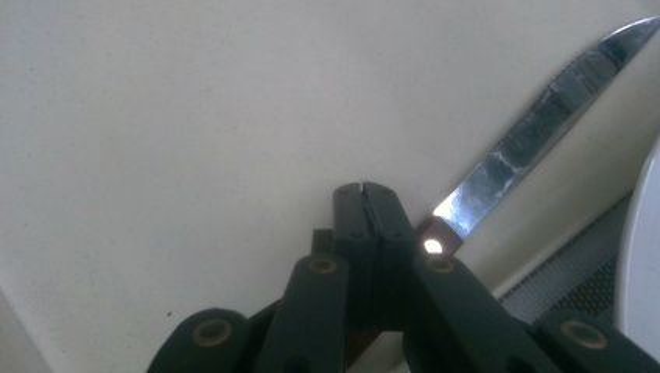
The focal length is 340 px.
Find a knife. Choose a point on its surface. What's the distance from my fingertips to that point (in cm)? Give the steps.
Where the fingertips would meet: at (356, 206), depth: about 11.2 cm
Knife: at (537, 140), depth: about 12.3 cm
Forward = object depth - fingertip depth = 12.3 - 11.2 = 1.1 cm
Right of the fingertips: about 6.7 cm
Down from the fingertips: about -2.3 cm
Total distance = sqrt(forward^2 + right^2 + down^2) = sqrt(1.1^2 + 6.7^2 + (-2.3)^2) = 7.2 cm
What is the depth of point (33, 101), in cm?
12.2
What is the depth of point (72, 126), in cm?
12.2
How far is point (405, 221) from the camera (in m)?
0.081
